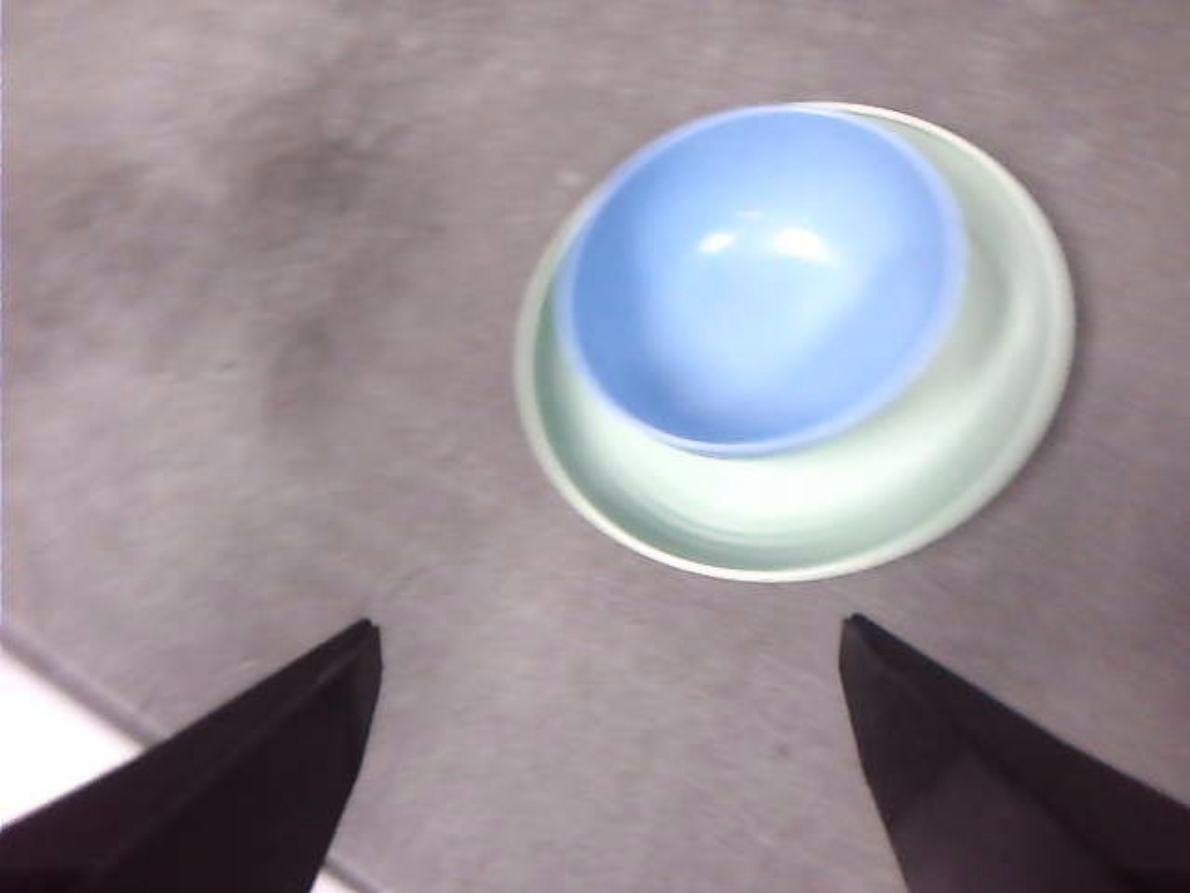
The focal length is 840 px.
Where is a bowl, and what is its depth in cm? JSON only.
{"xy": [753, 279], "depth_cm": 36.0}
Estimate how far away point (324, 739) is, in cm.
10.3
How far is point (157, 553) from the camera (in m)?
0.388
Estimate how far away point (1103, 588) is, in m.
0.280
